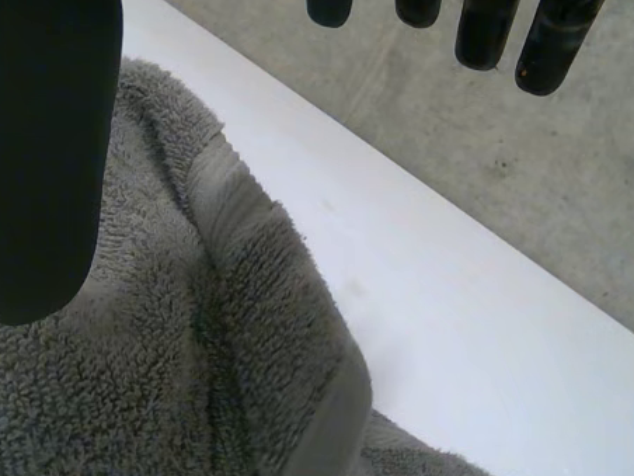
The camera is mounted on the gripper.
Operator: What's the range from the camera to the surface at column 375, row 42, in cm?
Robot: 71 centimeters
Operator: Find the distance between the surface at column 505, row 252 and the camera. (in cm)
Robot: 67 centimeters
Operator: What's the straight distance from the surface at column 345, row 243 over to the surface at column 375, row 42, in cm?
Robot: 35 centimeters
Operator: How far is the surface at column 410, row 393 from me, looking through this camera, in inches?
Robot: 14 inches
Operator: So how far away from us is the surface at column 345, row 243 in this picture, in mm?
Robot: 478 millimeters
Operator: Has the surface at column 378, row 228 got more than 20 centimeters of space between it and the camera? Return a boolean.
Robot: true
